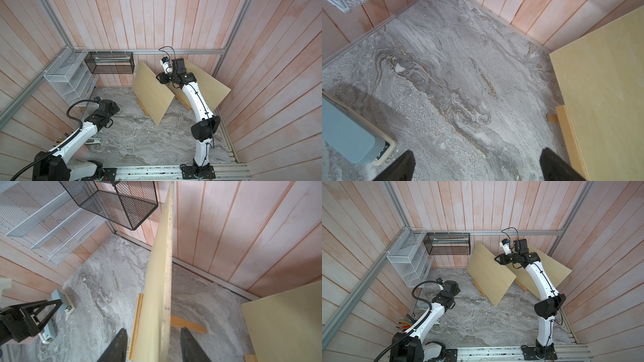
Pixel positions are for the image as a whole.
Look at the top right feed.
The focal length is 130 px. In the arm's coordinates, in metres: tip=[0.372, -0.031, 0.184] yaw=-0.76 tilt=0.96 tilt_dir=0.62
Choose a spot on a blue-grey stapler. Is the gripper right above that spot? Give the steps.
Blue-grey stapler: at (336, 122)
Spot straight below the gripper: (454, 152)
Gap right in the picture ≈ -0.164 m
Gap up in the picture ≈ 0.033 m
Picture right, in the arm's axes = (cos(yaw), sin(yaw)) = (cos(-0.76), sin(-0.76)) = (0.725, -0.689)
Picture up, in the arm's axes = (-sin(yaw), cos(yaw)) = (0.689, 0.725)
Move = gap right * picture right + gap up * picture up = -0.164 * (0.725, -0.689) + 0.033 * (0.689, 0.725) = (-0.096, 0.137) m
New position = tip + move = (0.372, -0.031) + (-0.096, 0.137) = (0.276, 0.106) m
Distance to move = sqrt((-0.096)^2 + 0.137^2) = 0.167 m
Lined up (within 0.02 m)? 0.167 >= 0.02, so no
